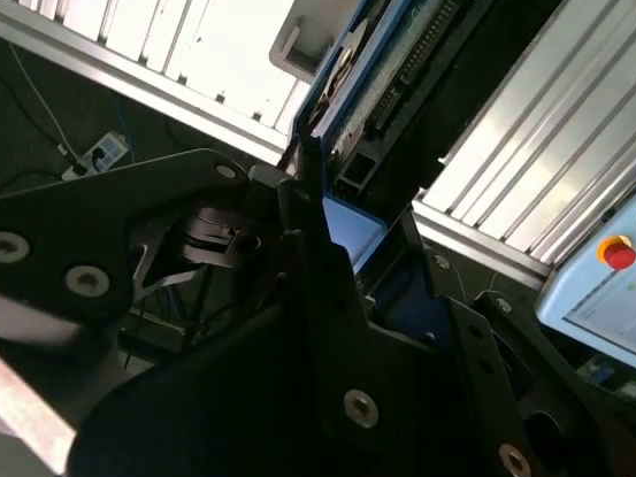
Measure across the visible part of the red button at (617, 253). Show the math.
Physical size ≈ 3.0 cm
Edges: (609, 245), (629, 266)
Size in pixels = √((629 - 609)² + (266 - 245)²) = 29 px
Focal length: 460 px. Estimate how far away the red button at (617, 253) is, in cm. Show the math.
Distance from the camera = focal length × physical size / size in pixels = 460 × 3.0 / 29 = 47.6 cm
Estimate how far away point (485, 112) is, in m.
0.461
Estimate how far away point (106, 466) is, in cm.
5.1
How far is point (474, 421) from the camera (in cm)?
7.2
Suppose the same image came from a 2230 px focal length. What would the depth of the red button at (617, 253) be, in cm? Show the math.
Distance from the camera = focal length × physical size / size in pixels = 2230 × 3.0 / 29 = 230.7 cm
